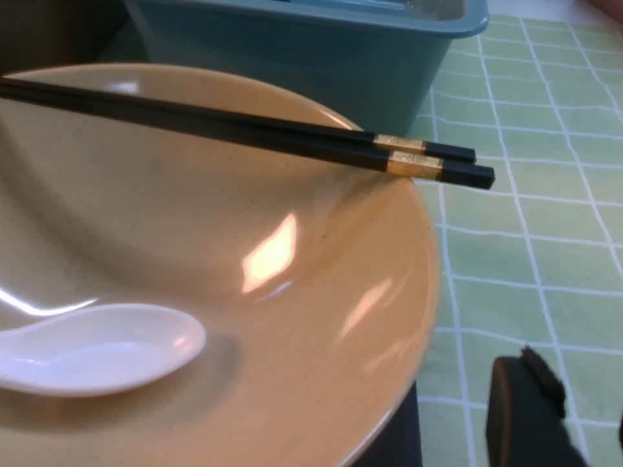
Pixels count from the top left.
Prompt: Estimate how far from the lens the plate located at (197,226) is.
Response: 25.8 centimeters

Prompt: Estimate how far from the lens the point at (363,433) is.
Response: 13.9 centimeters

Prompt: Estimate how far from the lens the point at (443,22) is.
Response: 30.6 centimeters

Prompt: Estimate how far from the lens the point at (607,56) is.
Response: 49.4 centimeters

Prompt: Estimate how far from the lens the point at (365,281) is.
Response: 21.2 centimeters

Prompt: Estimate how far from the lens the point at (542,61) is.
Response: 48.3 centimeters

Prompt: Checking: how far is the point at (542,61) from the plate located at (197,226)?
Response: 36.0 centimeters

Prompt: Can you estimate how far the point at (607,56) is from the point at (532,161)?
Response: 19.7 centimeters

